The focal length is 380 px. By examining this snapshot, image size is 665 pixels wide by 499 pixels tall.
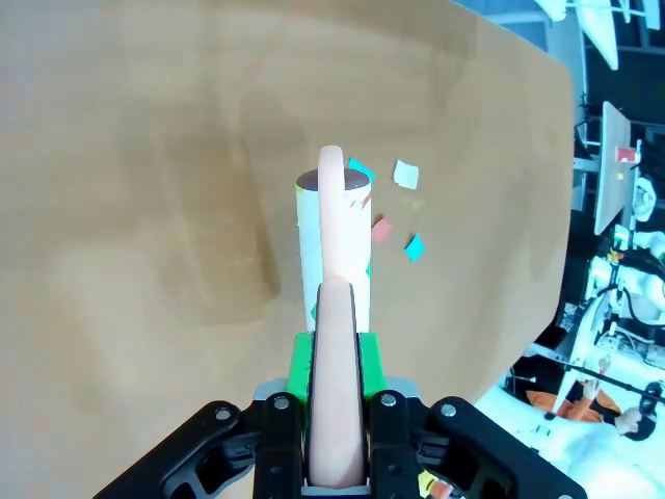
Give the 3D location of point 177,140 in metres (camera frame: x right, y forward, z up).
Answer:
(-0.088, 0.196, 0.065)

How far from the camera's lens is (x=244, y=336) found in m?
0.254

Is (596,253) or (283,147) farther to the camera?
(596,253)

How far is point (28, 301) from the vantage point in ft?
0.508

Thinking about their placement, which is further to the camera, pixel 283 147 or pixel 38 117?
pixel 283 147

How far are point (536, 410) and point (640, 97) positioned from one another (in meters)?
4.471

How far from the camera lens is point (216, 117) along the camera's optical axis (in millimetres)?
208

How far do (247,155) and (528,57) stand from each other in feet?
1.623

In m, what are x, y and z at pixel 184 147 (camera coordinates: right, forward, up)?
(-0.085, 0.199, 0.062)

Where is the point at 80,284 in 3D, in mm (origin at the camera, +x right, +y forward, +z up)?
(-138, 175, -16)

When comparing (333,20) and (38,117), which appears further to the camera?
(333,20)

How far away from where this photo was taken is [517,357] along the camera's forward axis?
0.676 metres

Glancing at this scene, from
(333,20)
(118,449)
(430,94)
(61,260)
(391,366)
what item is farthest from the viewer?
(391,366)

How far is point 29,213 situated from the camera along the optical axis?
0.488ft

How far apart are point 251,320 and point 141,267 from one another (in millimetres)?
87

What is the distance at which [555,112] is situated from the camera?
0.583m

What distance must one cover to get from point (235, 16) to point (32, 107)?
132 mm

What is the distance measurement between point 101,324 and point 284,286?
129 mm

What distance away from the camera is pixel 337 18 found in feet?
0.801

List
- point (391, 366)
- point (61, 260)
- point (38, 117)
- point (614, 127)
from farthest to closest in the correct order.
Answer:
point (614, 127), point (391, 366), point (61, 260), point (38, 117)

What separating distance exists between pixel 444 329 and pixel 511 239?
19.6 centimetres

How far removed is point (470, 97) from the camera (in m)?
0.377

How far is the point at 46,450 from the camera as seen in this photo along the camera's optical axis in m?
0.165
